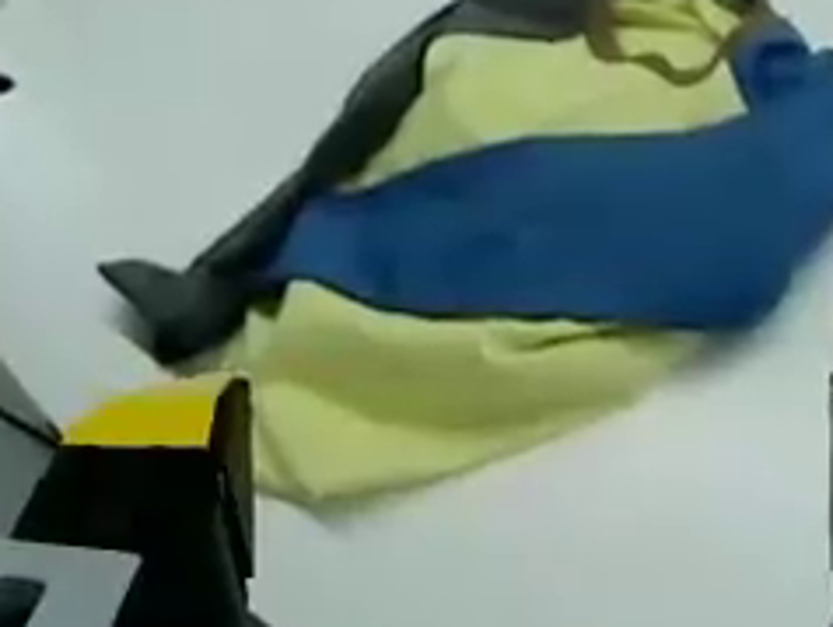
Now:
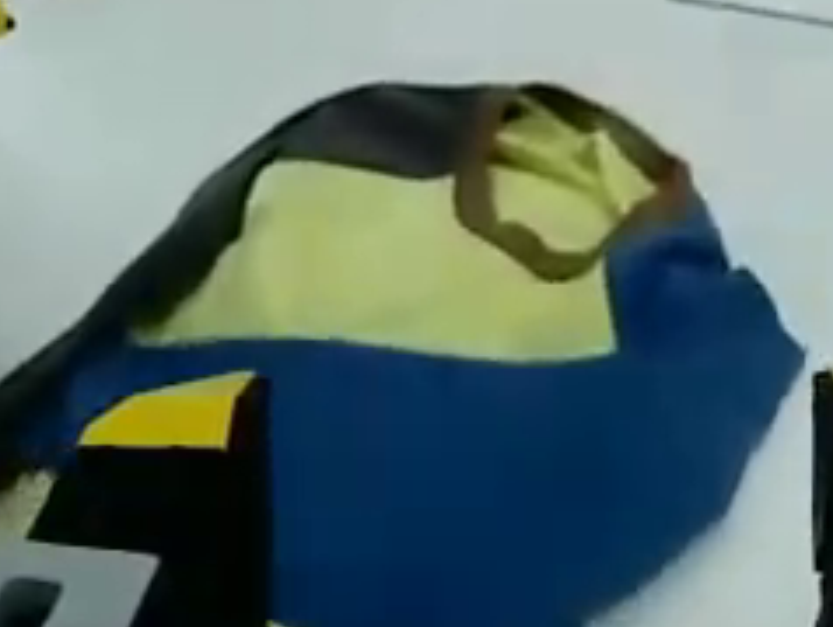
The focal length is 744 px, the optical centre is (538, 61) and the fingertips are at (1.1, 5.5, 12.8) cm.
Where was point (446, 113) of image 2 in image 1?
out of view
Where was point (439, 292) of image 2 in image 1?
[602, 97]
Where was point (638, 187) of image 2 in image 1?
[730, 20]
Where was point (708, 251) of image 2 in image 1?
[794, 45]
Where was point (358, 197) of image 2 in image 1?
[515, 52]
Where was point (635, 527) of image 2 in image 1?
[787, 215]
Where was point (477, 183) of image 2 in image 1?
[605, 36]
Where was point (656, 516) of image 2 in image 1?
[801, 207]
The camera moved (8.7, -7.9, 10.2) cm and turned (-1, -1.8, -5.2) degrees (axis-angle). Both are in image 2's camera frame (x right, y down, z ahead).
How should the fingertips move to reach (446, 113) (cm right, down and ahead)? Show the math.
Match in image 1: out of view, so can't triangulate
Depth by eye ≈ 38.6 cm
Right of the camera = (x - centre x) * depth / focal length = (446 - 538) * 38.6 / 744 = -4.8 cm
Down from the camera = (y - centre y) * depth / focal length = (113 - 61) * 38.6 / 744 = 2.7 cm
From the fingertips = (right, down, depth) - fingertips = (-4.8, 2.7, 38.6) - (1.1, 5.5, 12.8) = (-5.9, -2.8, 25.8) cm
Would closing now pinch that exact spot? no
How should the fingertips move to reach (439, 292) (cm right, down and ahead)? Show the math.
Match in image 1: (602, 97)
Lens distortion: small
Without the rotation = (602, 97) rotated by (1, 1.8, 5.2) degrees = (623, 91)
Parallax in y = 91 - 292 = -201 px
Pixels from centre = 91 - 61 = 30 px
Depth = (focal length * move down - pixels from centre * move ahead) / parallax = (744 * (-7.9) - 30 * 10.2) / (-201) = (-5877.6 - 306) / (-201) = -6183.6 / (-201) = 30.8 cm
Right of the camera ≈ -4.3 cm
Down from the camera ≈ 10.0 cm
From the fingertips = (right, down, depth) - fingertips = (-4.3, 10.0, 30.8) - (1.1, 5.5, 12.8) = (-5.4, 4.5, 18.0) cm
Would closing now pinch that exact spot? no
